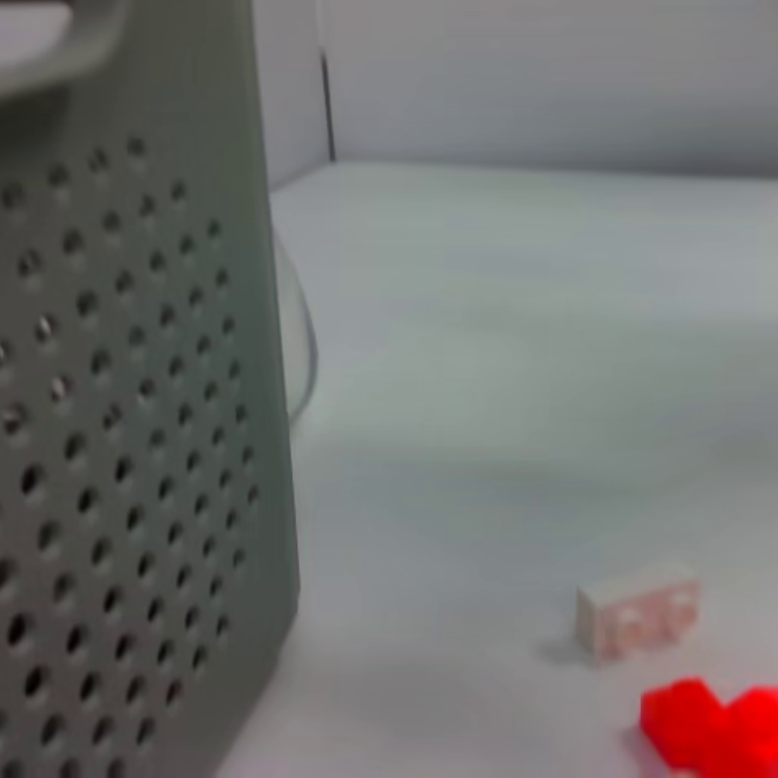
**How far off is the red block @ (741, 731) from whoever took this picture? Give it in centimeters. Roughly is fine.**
About 21cm.

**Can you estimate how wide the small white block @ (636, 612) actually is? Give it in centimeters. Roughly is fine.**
About 2cm.

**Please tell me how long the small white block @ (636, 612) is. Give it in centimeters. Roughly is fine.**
About 3cm.

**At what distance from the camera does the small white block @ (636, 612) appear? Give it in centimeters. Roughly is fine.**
About 25cm.

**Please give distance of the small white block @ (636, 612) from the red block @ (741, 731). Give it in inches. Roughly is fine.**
About 2in.

